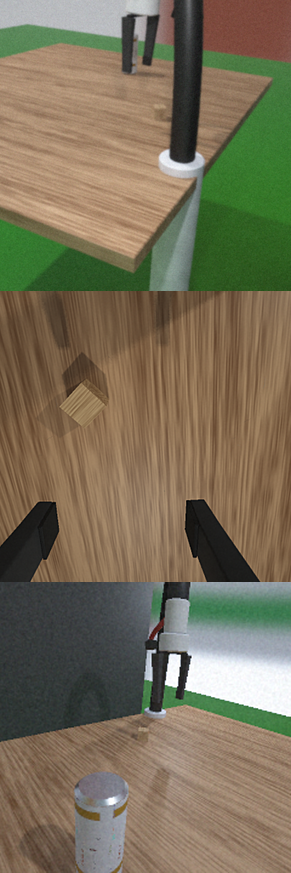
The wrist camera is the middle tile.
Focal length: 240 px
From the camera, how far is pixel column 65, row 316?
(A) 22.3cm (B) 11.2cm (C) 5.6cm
A
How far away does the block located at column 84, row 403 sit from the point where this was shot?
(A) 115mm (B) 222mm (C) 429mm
B
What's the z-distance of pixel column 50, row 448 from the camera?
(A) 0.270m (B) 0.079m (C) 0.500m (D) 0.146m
A
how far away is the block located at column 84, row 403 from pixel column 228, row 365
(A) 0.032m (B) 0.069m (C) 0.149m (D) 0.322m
C
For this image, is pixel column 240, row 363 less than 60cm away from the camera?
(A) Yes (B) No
A
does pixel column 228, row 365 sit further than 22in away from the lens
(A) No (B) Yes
A
